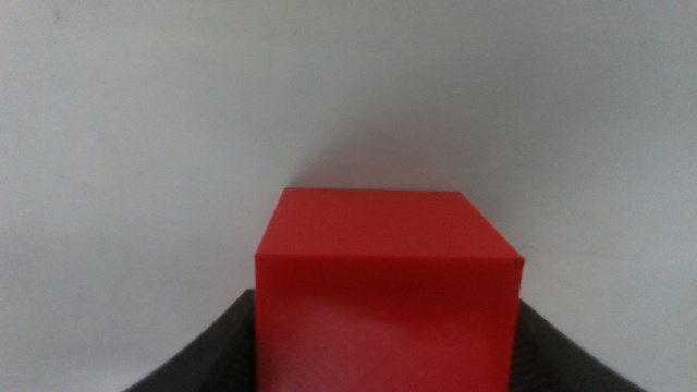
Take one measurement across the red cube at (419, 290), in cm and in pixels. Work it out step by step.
True span ≈ 5.0 cm
Edges: (256, 290), (518, 290)
Span in pixels = 518 - 256 = 262 px
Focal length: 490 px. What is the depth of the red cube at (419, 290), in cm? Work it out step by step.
Depth = focal length · true span / span in pixels = 490 · 5.0 / 262 = 9.4 cm
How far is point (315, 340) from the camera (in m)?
0.093
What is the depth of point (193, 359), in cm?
8.4
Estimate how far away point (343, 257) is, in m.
0.090
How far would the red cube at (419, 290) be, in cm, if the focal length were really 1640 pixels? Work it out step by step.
Depth = focal length · true span / span in pixels = 1640 · 5.0 / 262 = 31.3 cm
